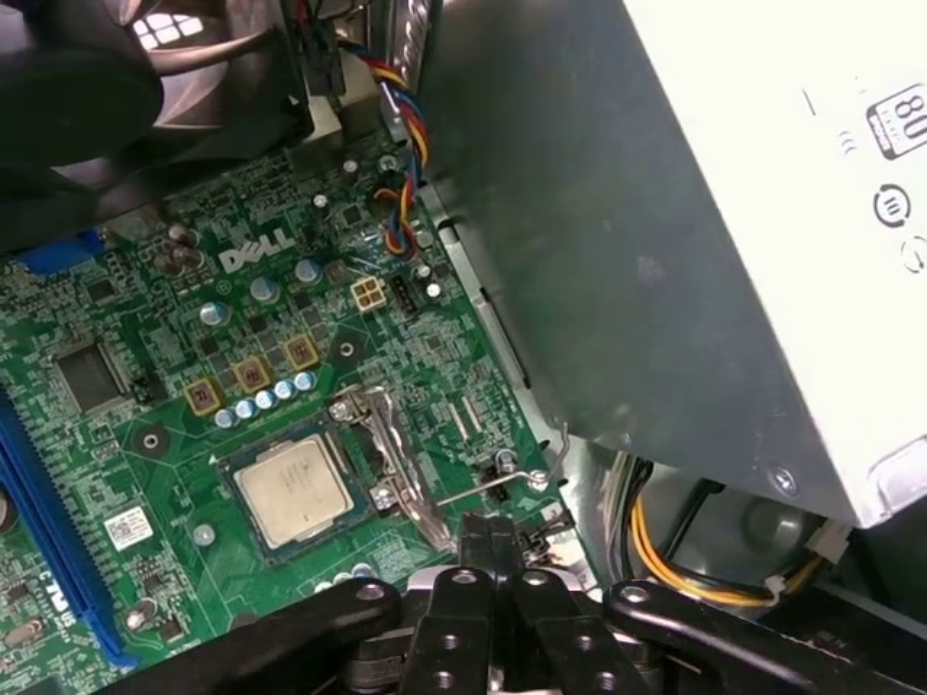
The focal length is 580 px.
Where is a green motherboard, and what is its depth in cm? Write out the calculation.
Position in the image: (184, 372)
Edges: (57, 490), (470, 303)
Apparent size = sqrt((470 - 57)^2 + (490 - 303)^2) = 453 px
True size: about 16.0 cm
Depth = focal length * true size / apparent size = 580 * 16.0 / 453 = 20.5 cm
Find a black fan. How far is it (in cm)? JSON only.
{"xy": [113, 123], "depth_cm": 11.7}
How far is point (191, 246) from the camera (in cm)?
20.3
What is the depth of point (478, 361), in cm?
22.0
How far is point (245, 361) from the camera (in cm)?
20.0
